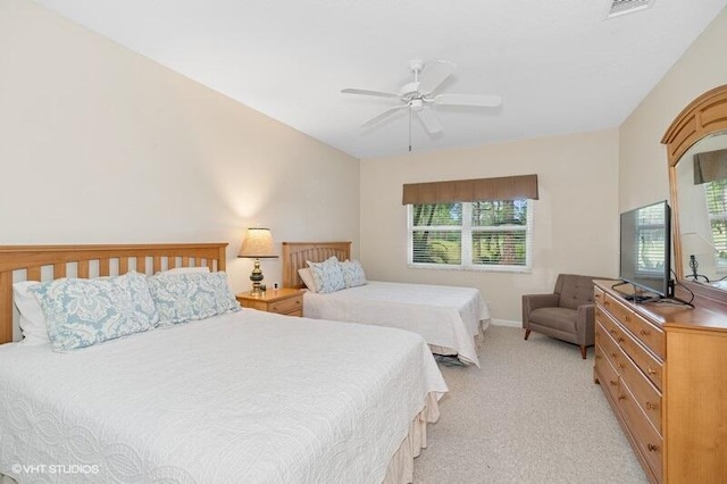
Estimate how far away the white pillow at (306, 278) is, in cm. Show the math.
Edge pixels: (303, 267), (311, 291)
Physical span ≈ 30.8 cm
Span in pixels = √((311 − 303)² + (291 − 267)²) = 25 px
Focal length ≈ 340 px
Distance from the camera = focal length × physical span / span in pixels = 340 × 30.8 / 25 = 418.9 cm
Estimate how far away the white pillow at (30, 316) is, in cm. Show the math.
Edge pixels: (25, 280), (34, 345)
Physical span ≈ 36.5 cm
Span in pixels = √((34 − 25)² + (345 − 280)²) = 66 px
Distance from the camera = focal length × physical span / span in pixels = 340 × 36.5 / 66 = 188.0 cm
